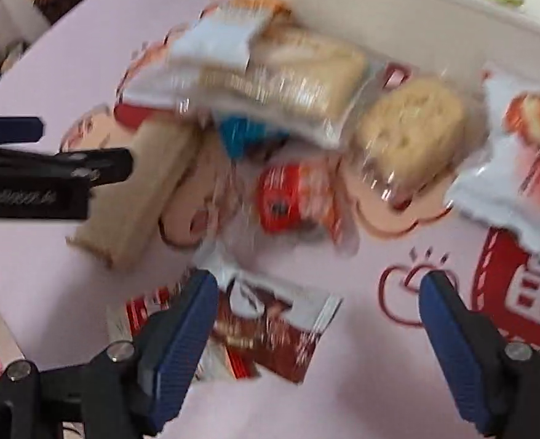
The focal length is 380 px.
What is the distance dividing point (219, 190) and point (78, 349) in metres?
0.15

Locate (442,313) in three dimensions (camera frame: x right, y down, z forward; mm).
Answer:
(47, 27, 94)

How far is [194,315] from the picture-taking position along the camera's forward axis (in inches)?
3.97

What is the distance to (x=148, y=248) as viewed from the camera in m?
0.25

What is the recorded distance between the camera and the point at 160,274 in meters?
0.23

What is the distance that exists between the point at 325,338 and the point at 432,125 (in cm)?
13.7

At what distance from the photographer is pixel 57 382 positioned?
0.244ft

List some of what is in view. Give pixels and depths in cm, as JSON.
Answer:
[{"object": "white tray", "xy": [428, 0], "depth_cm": 19.6}, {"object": "small red packet", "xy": [291, 203], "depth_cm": 20.1}, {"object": "round biscuit pack", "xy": [409, 130], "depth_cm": 20.7}, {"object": "long tan packet", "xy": [138, 191], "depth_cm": 24.9}]

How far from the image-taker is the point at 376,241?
0.701 ft

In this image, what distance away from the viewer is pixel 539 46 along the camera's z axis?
0.16 metres

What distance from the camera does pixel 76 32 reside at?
17.08 inches

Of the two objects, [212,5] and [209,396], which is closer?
[209,396]

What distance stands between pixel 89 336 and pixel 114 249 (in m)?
0.06

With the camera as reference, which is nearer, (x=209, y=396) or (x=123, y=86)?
(x=209, y=396)

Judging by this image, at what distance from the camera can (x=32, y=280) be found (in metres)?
0.26

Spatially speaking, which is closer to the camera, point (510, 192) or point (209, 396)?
point (510, 192)

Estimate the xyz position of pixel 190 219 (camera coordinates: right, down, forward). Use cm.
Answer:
(-5.3, 0.1, 24.8)

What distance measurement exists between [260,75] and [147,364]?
0.585 feet
